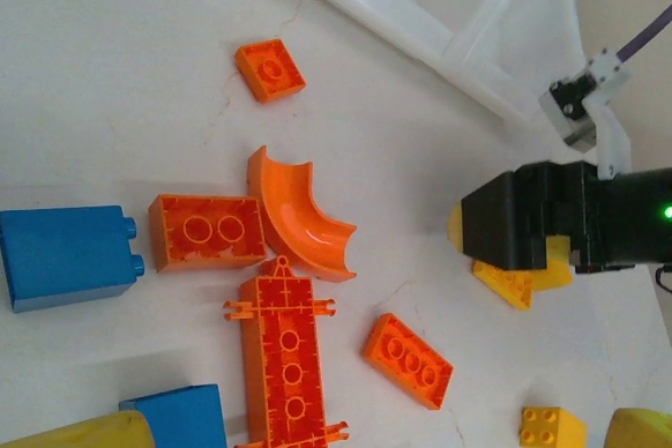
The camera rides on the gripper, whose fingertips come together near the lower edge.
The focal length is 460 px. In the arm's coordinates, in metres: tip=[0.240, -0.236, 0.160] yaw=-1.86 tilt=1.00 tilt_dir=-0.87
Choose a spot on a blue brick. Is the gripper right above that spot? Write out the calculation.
Blue brick: at (183, 416)
Spot straight below the gripper: (190, 429)
Error right in the picture ~ -0.003 m
Error up in the picture ~ 0.004 m
Picture right, in the arm's axes = (cos(yaw), sin(yaw)) = (cos(-1.86), sin(-1.86)) = (-0.285, -0.958)
Picture up, in the arm's axes = (-sin(yaw), cos(yaw)) = (0.958, -0.285)
Move = error right * picture right + error up * picture up = -0.003 * (-0.285, -0.958) + 0.004 * (0.958, -0.285) = (0.005, 0.002) m
Target = tip + move = (0.240, -0.236) + (0.005, 0.002) = (0.245, -0.234) m
Distance to move = sqrt(0.005**2 + 0.002**2) = 0.005 m
Lined up (within 0.02 m)? 0.005 < 0.02, so yes
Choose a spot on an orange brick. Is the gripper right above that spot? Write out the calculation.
Orange brick: at (396, 351)
Spot straight below the gripper: (190, 429)
Error right in the picture ~ 0.128 m
Error up in the picture ~ 0.042 m
Picture right, in the arm's axes = (cos(yaw), sin(yaw)) = (cos(-1.86), sin(-1.86)) = (-0.285, -0.958)
Picture up, in the arm's axes = (-sin(yaw), cos(yaw)) = (0.958, -0.285)
Move = error right * picture right + error up * picture up = 0.128 * (-0.285, -0.958) + 0.042 * (0.958, -0.285) = (0.004, -0.135) m
Target = tip + move = (0.240, -0.236) + (0.004, -0.135) = (0.244, -0.371) m
Distance to move = sqrt(0.004**2 + (-0.135)**2) = 0.135 m
Lined up (within 0.02 m)? 0.135 >= 0.02, so no
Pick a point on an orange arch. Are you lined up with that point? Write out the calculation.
Orange arch: at (301, 233)
Spot straight below the gripper: (190, 429)
Error right in the picture ~ 0.055 m
Error up in the picture ~ 0.102 m
Picture right, in the arm's axes = (cos(yaw), sin(yaw)) = (cos(-1.86), sin(-1.86)) = (-0.285, -0.958)
Picture up, in the arm's axes = (-sin(yaw), cos(yaw)) = (0.958, -0.285)
Move = error right * picture right + error up * picture up = 0.055 * (-0.285, -0.958) + 0.102 * (0.958, -0.285) = (0.082, -0.082) m
Target = tip + move = (0.240, -0.236) + (0.082, -0.082) = (0.322, -0.318) m
Distance to move = sqrt(0.082**2 + (-0.082)**2) = 0.116 m
Lined up (within 0.02 m)? 0.116 >= 0.02, so no
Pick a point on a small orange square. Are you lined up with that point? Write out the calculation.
Small orange square: at (268, 68)
Spot straight below the gripper: (190, 429)
Error right in the picture ~ 0.028 m
Error up in the picture ~ 0.203 m
Picture right, in the arm's axes = (cos(yaw), sin(yaw)) = (cos(-1.86), sin(-1.86)) = (-0.285, -0.958)
Picture up, in the arm's axes = (-sin(yaw), cos(yaw)) = (0.958, -0.285)
Move = error right * picture right + error up * picture up = 0.028 * (-0.285, -0.958) + 0.203 * (0.958, -0.285) = (0.186, -0.085) m
Target = tip + move = (0.240, -0.236) + (0.186, -0.085) = (0.426, -0.321) m
Distance to move = sqrt(0.186**2 + (-0.085)**2) = 0.205 m
Lined up (within 0.02 m)? 0.205 >= 0.02, so no
